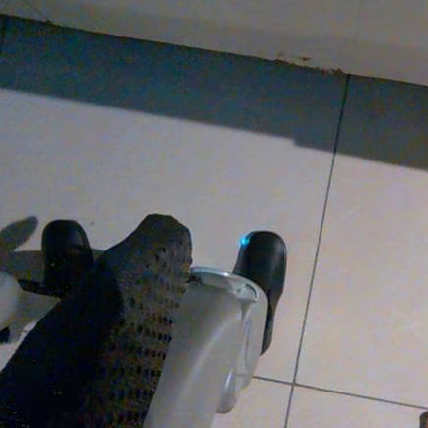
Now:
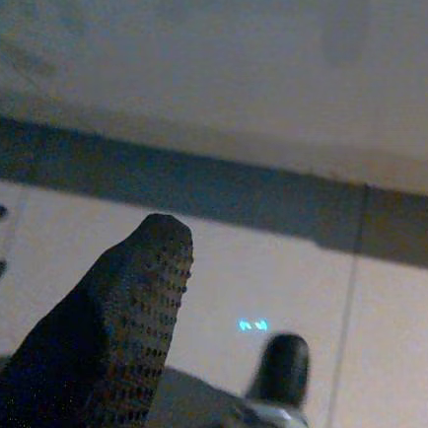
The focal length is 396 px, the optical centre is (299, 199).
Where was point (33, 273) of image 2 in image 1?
[9, 177]
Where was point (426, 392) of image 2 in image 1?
[400, 285]
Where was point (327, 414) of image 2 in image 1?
[303, 306]
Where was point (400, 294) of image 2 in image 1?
[378, 191]
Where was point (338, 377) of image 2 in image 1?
[314, 272]
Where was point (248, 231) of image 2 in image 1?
[221, 130]
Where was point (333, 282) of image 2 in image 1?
[310, 180]
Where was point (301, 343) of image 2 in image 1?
[278, 241]
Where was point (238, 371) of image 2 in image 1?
[216, 267]
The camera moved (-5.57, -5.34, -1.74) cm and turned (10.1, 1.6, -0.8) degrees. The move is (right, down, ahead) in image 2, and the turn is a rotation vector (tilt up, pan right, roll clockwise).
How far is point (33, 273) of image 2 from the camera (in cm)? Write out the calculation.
In image 1: (9, 177)
Lens distortion: small
Corrected for the turn = (9, 177) rotated by (-10.1, -1.6, 0.8) degrees = (-10, 243)
Shift in x = -10 - 33 = -43 px
Pixels from centre = -10 - 299 = -309 px
Depth = (focal length * move right - pixels from centre * move ahead) / shift = (396 * (-5.57) - (-309) * (-1.74)) / (-43) = (-2205.72 - 537.66) / (-43) = -2743.38 / (-43) = 63.8 cm
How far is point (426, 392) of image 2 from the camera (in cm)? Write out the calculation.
In image 1: (400, 285)
Lens distortion: small
Corrected for the turn = (400, 285) rotated by (-10.1, -1.6, 0.8) degrees = (392, 362)
Shift in x = 392 - 426 = -34 px
Pixels from centre = 392 - 299 = 93 px
Depth = (focal length * move right - pixels from centre * move ahead) / shift = (396 * (-5.57) - 93 * (-1.74)) / (-34) = (-2205.72 - (-161.82)) / (-34) = -2043.9 / (-34) = 60.1 cm
